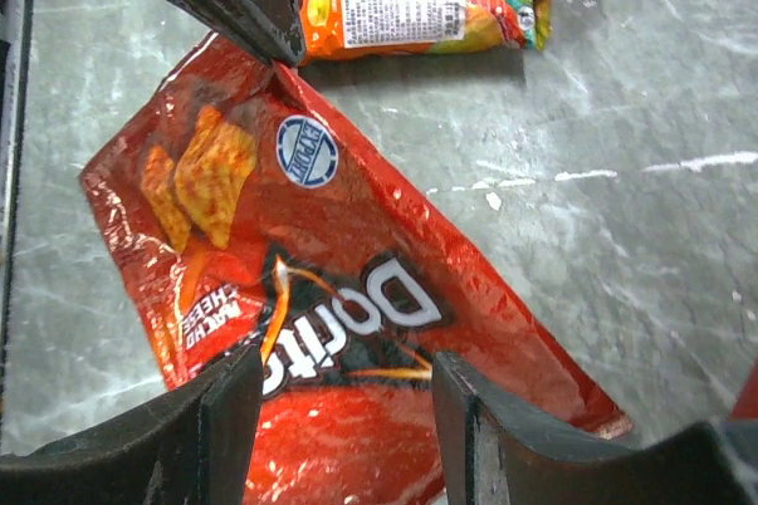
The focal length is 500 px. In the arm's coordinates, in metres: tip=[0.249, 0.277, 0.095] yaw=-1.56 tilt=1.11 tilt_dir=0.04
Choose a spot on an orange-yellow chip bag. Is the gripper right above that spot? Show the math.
Orange-yellow chip bag: at (343, 30)
Where the gripper would land: (369, 372)
Error right in the image ≈ -0.011 m
Error up in the image ≈ 0.164 m
Image right, in the arm's axes = (cos(yaw), sin(yaw)) = (cos(-1.56), sin(-1.56)) = (0.011, -1.000)
Image up, in the arm's axes = (-sin(yaw), cos(yaw)) = (1.000, 0.011)
Move = error right * image right + error up * image up = -0.011 * (0.011, -1.000) + 0.164 * (1.000, 0.011) = (0.164, 0.013) m
Goal = tip + move = (0.249, 0.277) + (0.164, 0.013) = (0.413, 0.290) m
Length of the move = sqrt(0.164^2 + 0.013^2) = 0.165 m
Lined up (within 0.02 m)? 0.165 >= 0.02, so no
